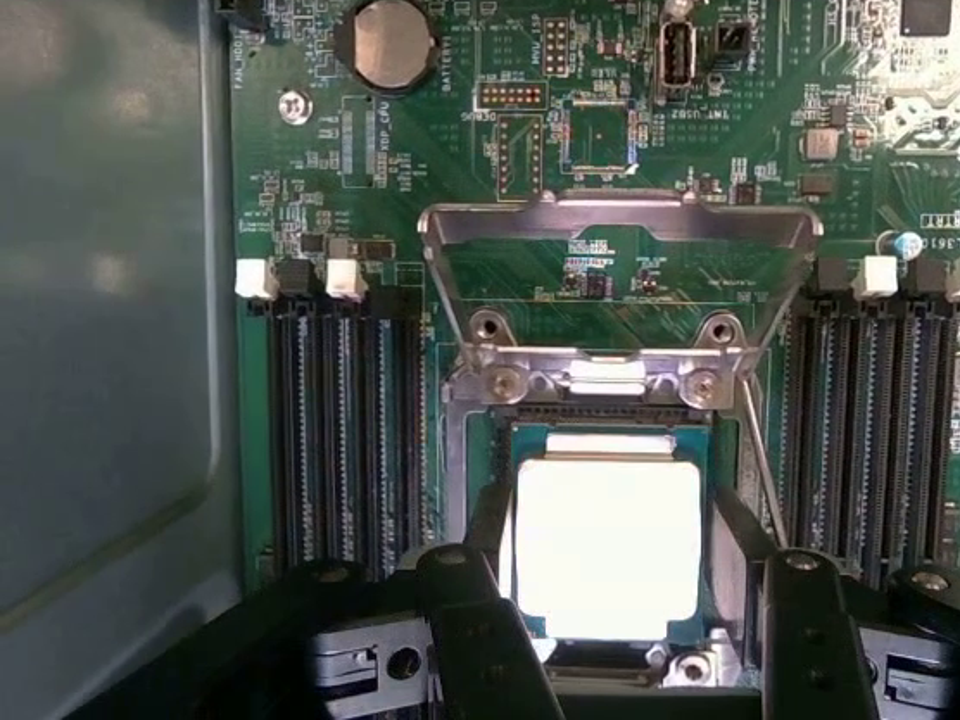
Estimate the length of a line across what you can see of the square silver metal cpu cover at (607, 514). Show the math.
Actual size ≈ 4.2 cm
Edges: (607, 435), (607, 639)
Size in pixels = 639 − 435 = 204 px
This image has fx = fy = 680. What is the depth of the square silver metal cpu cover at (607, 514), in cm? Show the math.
Depth = focal length × actual size / size in pixels = 680 × 4.2 / 204 = 14.0 cm
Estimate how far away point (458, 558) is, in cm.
10.7
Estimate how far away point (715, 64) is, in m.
0.15
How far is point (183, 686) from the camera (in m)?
0.08
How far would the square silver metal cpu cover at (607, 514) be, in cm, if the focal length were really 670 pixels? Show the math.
Depth = focal length × actual size / size in pixels = 670 × 4.2 / 204 = 13.8 cm
